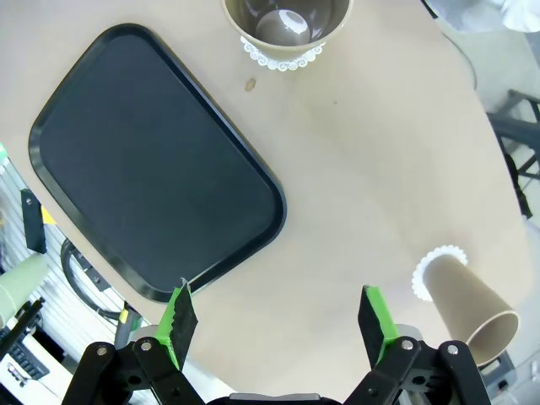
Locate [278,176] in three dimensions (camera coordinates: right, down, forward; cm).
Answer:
(0.5, -4.1, 36.7)

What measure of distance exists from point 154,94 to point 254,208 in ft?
0.609

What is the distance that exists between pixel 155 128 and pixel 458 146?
1.259ft

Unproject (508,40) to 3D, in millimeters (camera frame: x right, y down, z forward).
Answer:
(1138, -832, 1003)

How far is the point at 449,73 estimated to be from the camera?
31.4 cm

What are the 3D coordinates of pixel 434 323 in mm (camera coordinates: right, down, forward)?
(274, 193, 451)

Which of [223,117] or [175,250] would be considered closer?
[223,117]

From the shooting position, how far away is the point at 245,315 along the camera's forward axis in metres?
0.444

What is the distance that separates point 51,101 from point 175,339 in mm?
397

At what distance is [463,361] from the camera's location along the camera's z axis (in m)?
0.078

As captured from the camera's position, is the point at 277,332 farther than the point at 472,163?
Yes

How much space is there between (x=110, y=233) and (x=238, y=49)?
0.985ft

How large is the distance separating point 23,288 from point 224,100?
23.40 inches

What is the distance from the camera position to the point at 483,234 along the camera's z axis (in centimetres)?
39.0

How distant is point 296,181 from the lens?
0.369 m

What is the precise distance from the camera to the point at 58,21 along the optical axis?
286 millimetres

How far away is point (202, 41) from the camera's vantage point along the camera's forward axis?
31.0cm

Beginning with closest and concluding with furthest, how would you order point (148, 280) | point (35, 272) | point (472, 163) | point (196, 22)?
point (196, 22), point (472, 163), point (148, 280), point (35, 272)

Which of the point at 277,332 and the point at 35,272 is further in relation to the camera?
the point at 35,272

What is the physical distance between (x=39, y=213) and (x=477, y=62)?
66.22 inches

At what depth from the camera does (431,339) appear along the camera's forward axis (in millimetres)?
466

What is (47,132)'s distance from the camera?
0.339 metres

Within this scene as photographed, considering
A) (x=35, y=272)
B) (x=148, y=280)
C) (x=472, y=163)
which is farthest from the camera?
(x=35, y=272)
